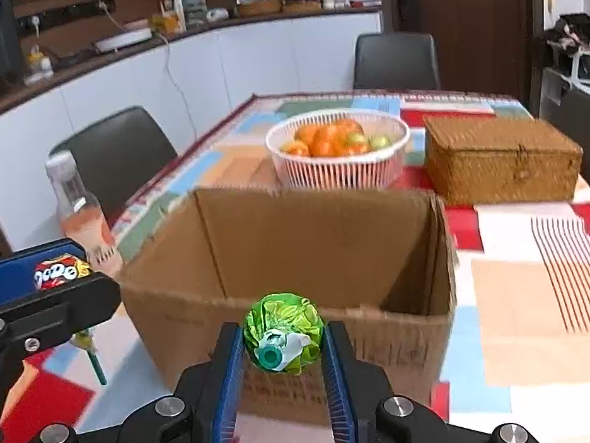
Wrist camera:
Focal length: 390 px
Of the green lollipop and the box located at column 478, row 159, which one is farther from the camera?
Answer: I'd go with the box.
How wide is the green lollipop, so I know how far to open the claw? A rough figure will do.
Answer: Around 2 cm, I'd say.
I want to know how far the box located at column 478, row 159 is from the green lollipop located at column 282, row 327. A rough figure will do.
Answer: ~51 cm
